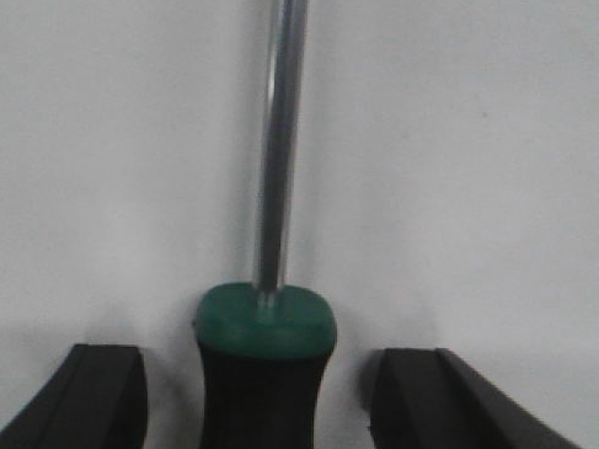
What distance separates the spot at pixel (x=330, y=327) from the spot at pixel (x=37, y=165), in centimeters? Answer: 6.1
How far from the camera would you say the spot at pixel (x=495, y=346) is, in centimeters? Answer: 12.7
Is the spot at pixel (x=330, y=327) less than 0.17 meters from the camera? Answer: Yes.
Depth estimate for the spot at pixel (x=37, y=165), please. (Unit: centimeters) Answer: 11.0
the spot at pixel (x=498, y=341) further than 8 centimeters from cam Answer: Yes.
